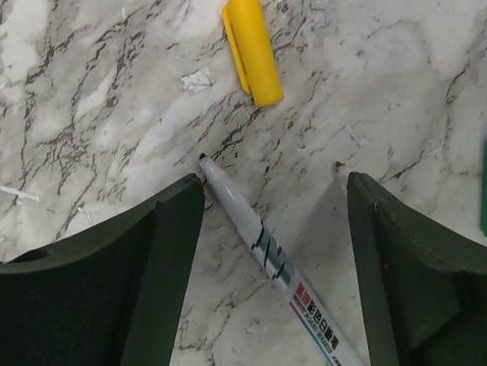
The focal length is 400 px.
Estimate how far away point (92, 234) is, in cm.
8.7
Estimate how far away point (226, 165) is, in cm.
15.4
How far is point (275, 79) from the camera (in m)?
0.145
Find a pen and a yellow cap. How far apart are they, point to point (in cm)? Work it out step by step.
Pen: pixel (287, 279), depth ≈ 16.0 cm
Yellow cap: pixel (242, 14), depth ≈ 14.0 cm
Offset in the image plane ≈ 10.1 cm
Depth offset = 16.0 - 14.0 = 2.0 cm
Distance = √(offset in the image plane² + depth offset²) = √(10.1² + 2.0²) = 10.3 cm
